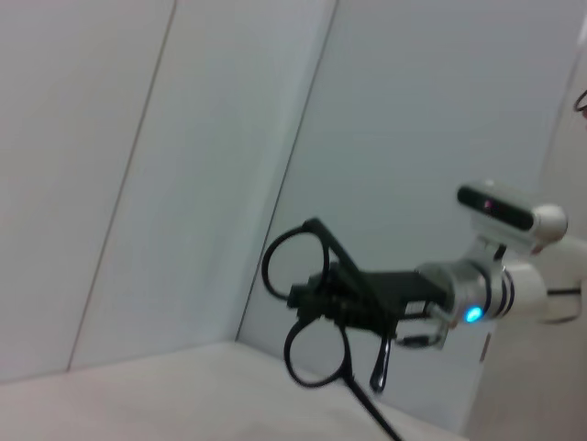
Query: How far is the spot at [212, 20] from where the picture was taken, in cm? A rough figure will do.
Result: 66 cm
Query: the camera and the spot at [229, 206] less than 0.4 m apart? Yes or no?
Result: No
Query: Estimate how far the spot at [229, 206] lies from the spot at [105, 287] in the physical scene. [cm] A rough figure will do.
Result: 24 cm
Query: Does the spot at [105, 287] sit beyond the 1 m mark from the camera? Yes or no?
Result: No
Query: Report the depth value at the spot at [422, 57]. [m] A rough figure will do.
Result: 0.88 m
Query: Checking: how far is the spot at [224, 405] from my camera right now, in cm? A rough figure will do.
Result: 66 cm
